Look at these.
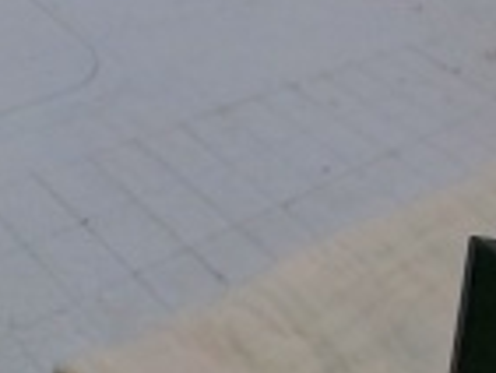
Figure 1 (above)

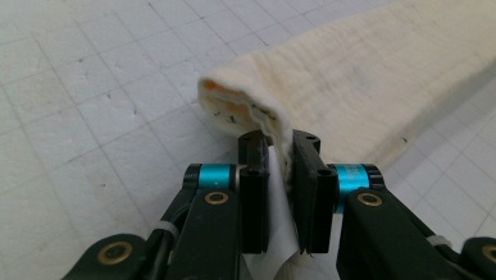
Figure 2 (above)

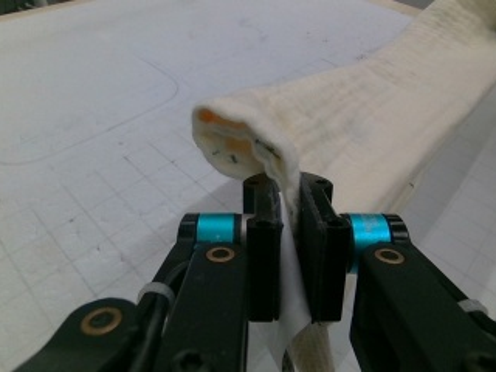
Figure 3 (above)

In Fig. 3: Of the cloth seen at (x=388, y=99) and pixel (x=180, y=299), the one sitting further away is the cloth seen at (x=388, y=99).
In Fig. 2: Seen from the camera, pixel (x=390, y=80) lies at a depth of 14.2 centimeters.
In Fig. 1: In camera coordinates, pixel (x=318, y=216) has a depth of 24.4 centimeters.
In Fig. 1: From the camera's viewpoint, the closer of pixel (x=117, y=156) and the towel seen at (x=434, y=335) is the towel seen at (x=434, y=335).
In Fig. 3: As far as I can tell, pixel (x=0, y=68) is 28.3 centimeters from the camera.
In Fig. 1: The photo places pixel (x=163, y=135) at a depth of 25.8 centimeters.
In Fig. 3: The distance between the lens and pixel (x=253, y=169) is 13.4 centimeters.
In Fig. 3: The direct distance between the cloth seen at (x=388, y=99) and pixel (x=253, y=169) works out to 11.2 centimeters.
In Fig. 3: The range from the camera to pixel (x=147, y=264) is 16.6 centimeters.
